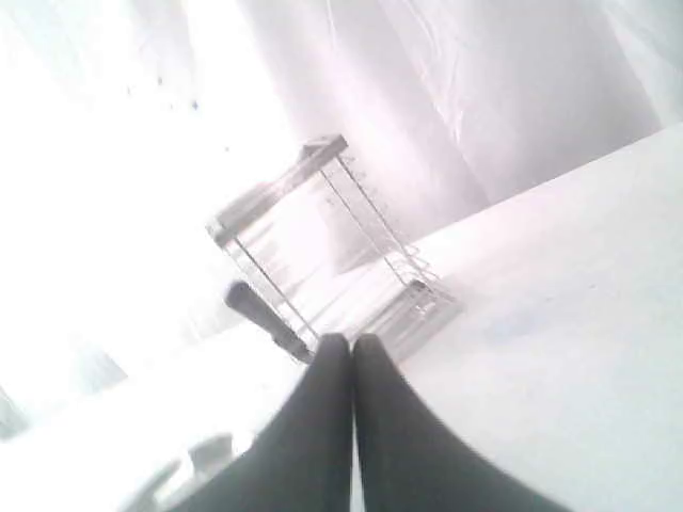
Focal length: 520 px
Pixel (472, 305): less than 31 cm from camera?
No.

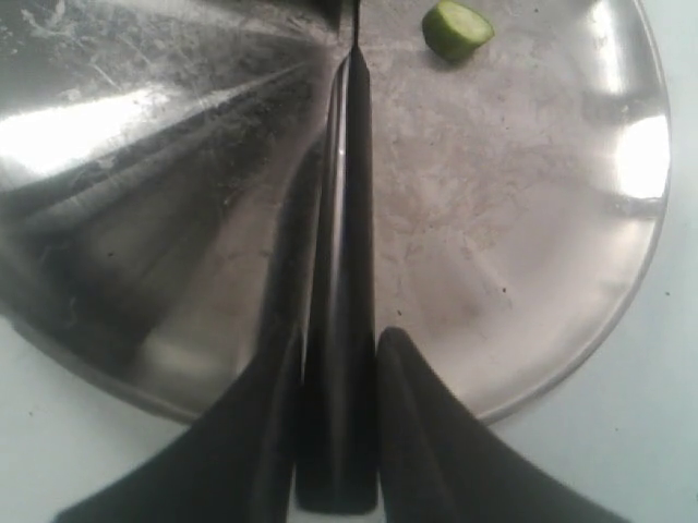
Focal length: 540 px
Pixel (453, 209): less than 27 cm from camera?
Yes.

